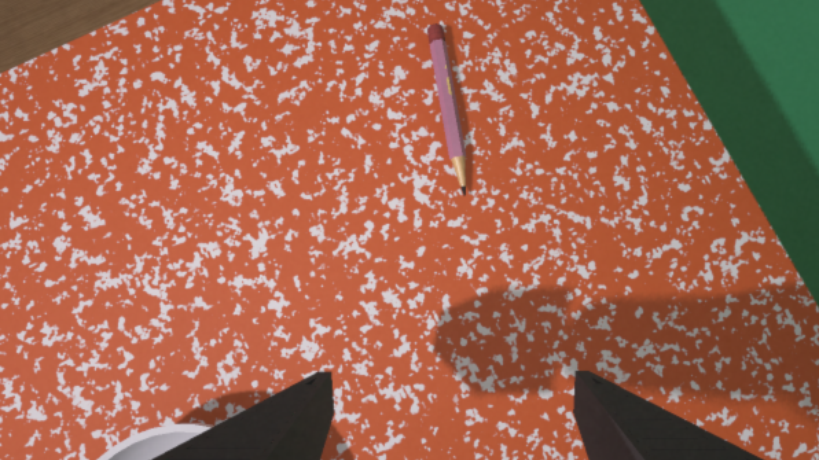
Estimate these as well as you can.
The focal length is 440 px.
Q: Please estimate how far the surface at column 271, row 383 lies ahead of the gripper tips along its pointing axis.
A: About 4.7 centimeters.
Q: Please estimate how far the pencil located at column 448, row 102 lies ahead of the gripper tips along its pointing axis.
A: About 8.2 centimeters.
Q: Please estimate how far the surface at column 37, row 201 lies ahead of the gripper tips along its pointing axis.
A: About 7.0 centimeters.
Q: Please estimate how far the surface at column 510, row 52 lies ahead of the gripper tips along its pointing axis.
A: About 9.9 centimeters.
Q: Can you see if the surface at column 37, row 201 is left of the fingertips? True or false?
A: True.
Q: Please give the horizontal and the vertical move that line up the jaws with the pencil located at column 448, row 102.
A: 0.2 centimeters to the left / 10.4 centimeters up.
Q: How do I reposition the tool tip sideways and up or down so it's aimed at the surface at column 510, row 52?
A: 2.9 centimeters to the right / 12.9 centimeters up.
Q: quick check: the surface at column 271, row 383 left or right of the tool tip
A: Left.
